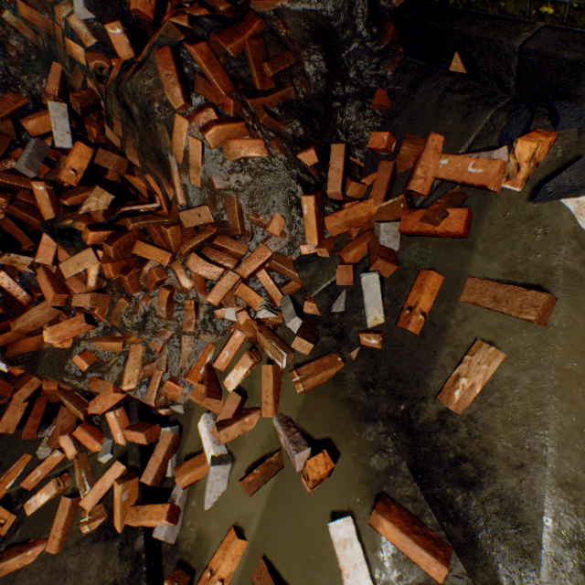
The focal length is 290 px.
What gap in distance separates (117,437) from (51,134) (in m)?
2.55

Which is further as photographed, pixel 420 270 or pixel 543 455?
pixel 420 270

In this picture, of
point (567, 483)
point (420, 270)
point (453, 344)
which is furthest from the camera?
point (420, 270)

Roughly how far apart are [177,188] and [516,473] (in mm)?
2306

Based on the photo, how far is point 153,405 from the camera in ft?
7.34

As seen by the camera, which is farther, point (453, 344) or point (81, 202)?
point (81, 202)

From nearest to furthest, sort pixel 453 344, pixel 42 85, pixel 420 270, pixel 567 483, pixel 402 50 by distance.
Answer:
pixel 567 483
pixel 453 344
pixel 420 270
pixel 402 50
pixel 42 85

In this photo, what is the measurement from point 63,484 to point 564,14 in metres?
3.81

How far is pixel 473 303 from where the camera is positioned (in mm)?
1306

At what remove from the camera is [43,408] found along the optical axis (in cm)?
246

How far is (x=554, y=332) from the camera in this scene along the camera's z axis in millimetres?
1130

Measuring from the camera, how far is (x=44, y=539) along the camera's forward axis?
6.68ft

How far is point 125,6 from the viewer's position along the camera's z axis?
2107 millimetres

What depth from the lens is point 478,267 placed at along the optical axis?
1.36 m

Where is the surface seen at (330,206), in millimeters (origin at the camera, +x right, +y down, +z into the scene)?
(248, -564, 1910)

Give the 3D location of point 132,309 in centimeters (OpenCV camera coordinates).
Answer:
(-113, 12, 207)

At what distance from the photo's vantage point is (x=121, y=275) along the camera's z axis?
2076 millimetres

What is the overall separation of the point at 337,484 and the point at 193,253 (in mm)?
1595

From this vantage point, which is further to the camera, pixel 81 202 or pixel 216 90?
pixel 81 202

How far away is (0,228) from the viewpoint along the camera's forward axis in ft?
7.41

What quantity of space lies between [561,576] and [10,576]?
3.09 meters

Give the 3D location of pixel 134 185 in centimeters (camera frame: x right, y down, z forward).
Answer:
(-128, -87, 237)

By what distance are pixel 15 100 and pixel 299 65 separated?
229cm
